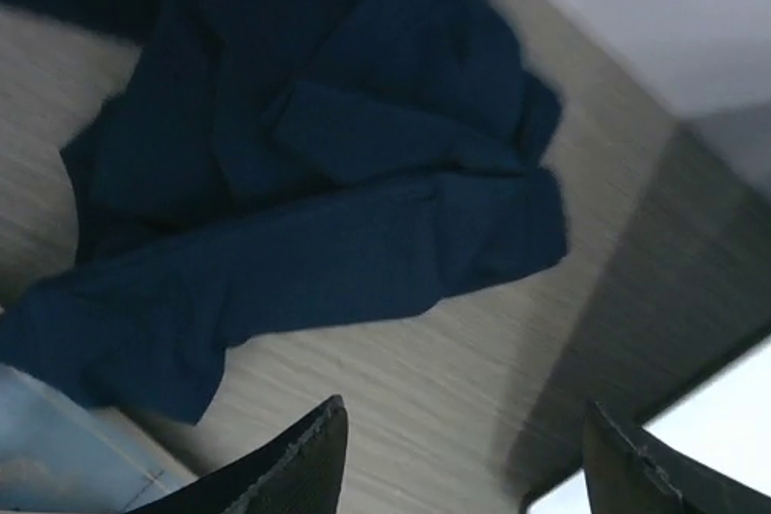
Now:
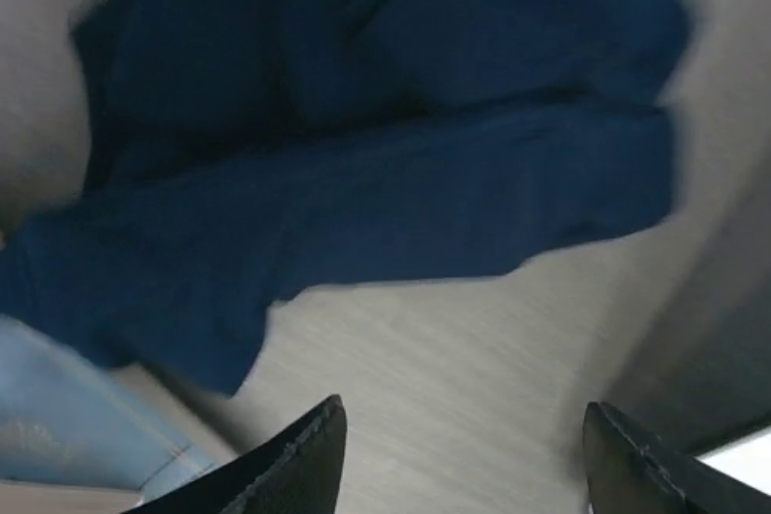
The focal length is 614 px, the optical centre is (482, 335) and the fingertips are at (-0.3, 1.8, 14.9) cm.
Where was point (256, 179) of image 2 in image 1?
[202, 244]
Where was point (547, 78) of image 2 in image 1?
[432, 154]
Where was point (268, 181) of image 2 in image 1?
[212, 245]
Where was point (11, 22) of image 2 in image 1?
[13, 150]
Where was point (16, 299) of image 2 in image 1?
[20, 353]
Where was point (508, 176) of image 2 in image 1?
[407, 232]
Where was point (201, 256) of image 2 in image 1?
[163, 306]
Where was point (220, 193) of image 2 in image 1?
[175, 257]
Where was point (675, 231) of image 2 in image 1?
[570, 270]
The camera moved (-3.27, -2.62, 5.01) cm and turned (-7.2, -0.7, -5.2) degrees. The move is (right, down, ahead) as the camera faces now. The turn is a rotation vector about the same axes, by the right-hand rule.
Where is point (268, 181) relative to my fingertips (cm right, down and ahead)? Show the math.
Same point in image 1: (212, 245)
Lens distortion: small
Without the rotation = (212, 245) rotated by (7.2, 0.7, 5.2) degrees = (226, 140)
Parallax in x = 226 - 268 = -42 px
Pixels from centre = 226 - 482 = -256 px
Depth = (focal length * move right - pixels from centre * move ahead) / parallax = (614 * (-3.27) - (-256) * 5.01) / (-42) = (-2007.78 - (-1282.56)) / (-42) = -725.22 / (-42) = 17.3 cm
Right of the camera = (x - centre x) * depth / focal length = (268 - 482) * 17.3 / 614 = -6.0 cm
Down from the camera = (y - centre y) * depth / focal length = (181 - 335) * 17.3 / 614 = -4.3 cm
From the fingertips = (right, down, depth) - fingertips = (-6.0, -4.3, 17.3) - (-0.3, 1.8, 14.9) = (-5.7, -6.1, 2.4) cm
Between the fingers? no
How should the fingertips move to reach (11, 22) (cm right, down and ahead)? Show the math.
Same point in image 1: (13, 150)
Lens distortion: too large to triangulate
Depth by eye ≈ 19.3 cm
Right of the camera ≈ -15.0 cm
Down from the camera ≈ -10.0 cm
From the fingertips = (right, down, depth) - fingertips = (-15.0, -10.0, 19.3) - (-0.3, 1.8, 14.9) = (-14.7, -11.8, 4.4) cm
Between the fingers? no
